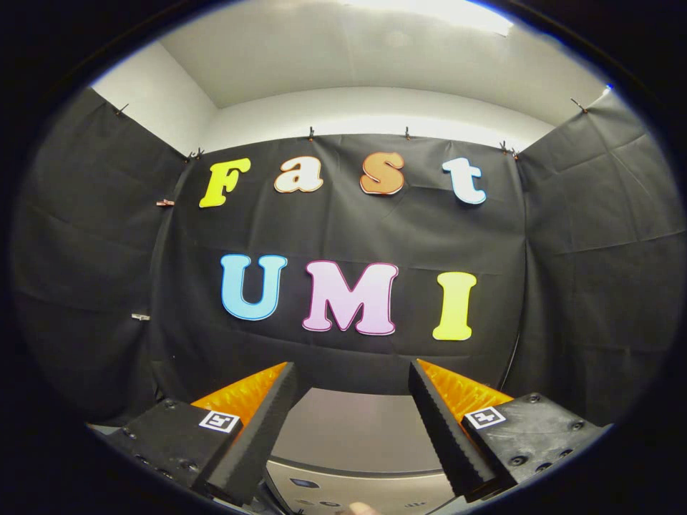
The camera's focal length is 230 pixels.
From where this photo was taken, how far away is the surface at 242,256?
99.8 cm.
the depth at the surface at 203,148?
134.7 cm.
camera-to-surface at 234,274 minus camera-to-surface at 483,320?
18.6 cm.
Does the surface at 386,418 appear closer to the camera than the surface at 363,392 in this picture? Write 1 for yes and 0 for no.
1
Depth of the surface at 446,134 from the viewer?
108.2 cm.
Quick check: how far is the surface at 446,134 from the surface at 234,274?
141.6 cm.
